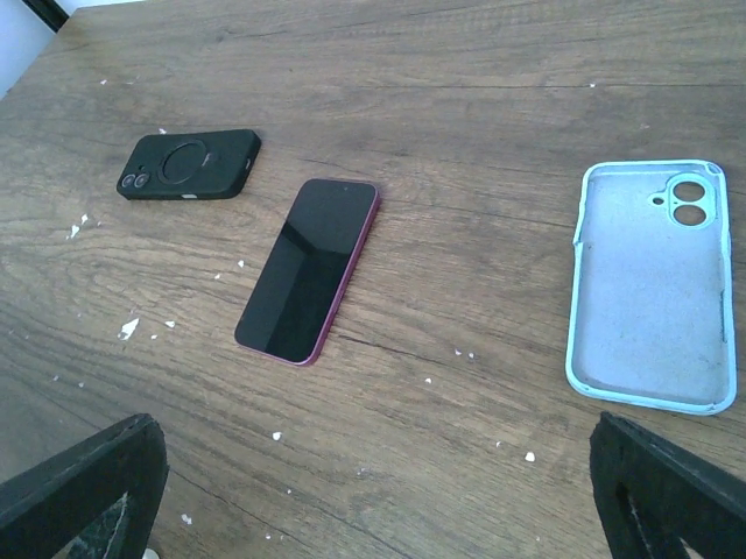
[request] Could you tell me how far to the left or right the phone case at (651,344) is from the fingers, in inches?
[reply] 5.8 in to the right, approximately.
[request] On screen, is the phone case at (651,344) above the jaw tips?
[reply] Yes.
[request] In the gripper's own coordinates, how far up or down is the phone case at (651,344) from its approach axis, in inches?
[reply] Move the gripper 2.5 in down.
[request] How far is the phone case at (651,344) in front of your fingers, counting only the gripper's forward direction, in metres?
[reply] The phone case at (651,344) is 0.137 m ahead.
